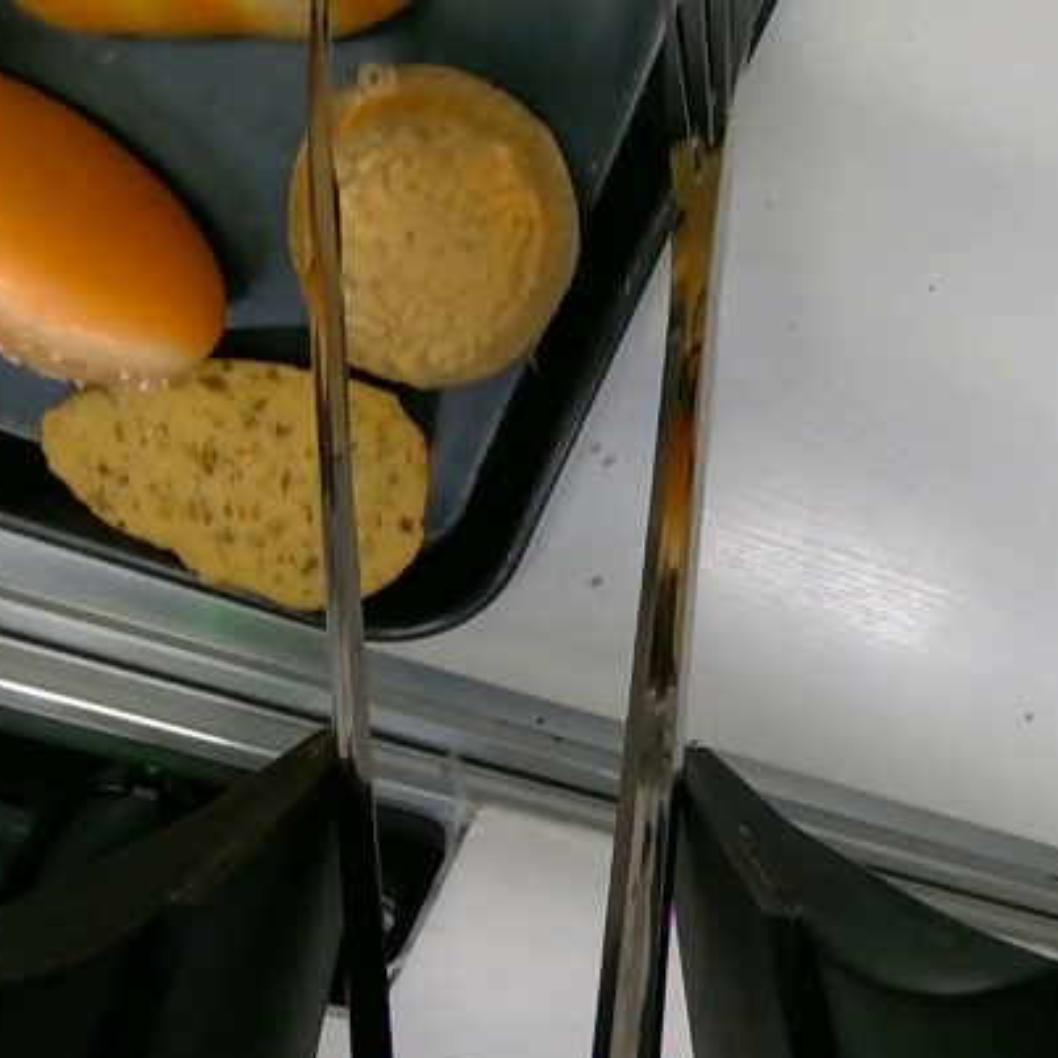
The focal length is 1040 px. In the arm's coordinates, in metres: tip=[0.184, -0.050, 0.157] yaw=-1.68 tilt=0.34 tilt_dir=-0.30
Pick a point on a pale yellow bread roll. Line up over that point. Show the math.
Pale yellow bread roll: pixel (459, 211)
Going straight down, the gripper lands at: (494, 415)
Offset right in the picture: about -0.006 m
Offset up in the picture: about 0.057 m
Picture right, in the arm's axes = (cos(yaw), sin(yaw)) = (cos(-1.68), sin(-1.68)) = (-0.109, -0.994)
Picture up, in the arm's axes = (-sin(yaw), cos(yaw)) = (0.994, -0.109)
Move = offset right * picture right + offset up * picture up = -0.006 * (-0.109, -0.994) + 0.057 * (0.994, -0.109) = (0.057, 0.000) m
Goal = tip + move = (0.184, -0.050) + (0.057, 0.000) = (0.241, -0.050) m
Length of the move = sqrt(0.057^2 + 0.000^2) = 0.057 m
Already lined up (within 0.02 m)? 0.057 >= 0.02, so no
